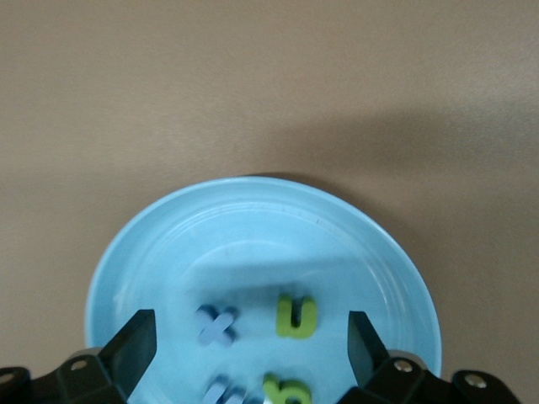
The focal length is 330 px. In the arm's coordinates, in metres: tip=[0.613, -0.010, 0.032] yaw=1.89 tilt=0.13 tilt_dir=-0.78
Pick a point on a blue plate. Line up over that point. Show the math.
Blue plate: at (159, 244)
Where the gripper would land: (261, 299)
Error right in the picture: about -0.060 m
Error up in the picture: about 0.035 m
Picture right, in the arm's axes = (cos(yaw), sin(yaw)) = (cos(1.89), sin(1.89)) = (-0.314, 0.949)
Picture up, in the arm's axes = (-sin(yaw), cos(yaw)) = (-0.949, -0.314)
Move = error right * picture right + error up * picture up = -0.060 * (-0.314, 0.949) + 0.035 * (-0.949, -0.314) = (-0.014, -0.068) m
Goal = tip + move = (0.613, -0.010) + (-0.014, -0.068) = (0.599, -0.078) m
Distance to move = sqrt((-0.014)^2 + (-0.068)^2) = 0.069 m
Lined up before moving (within 0.02 m)? 0.069 >= 0.02, so no
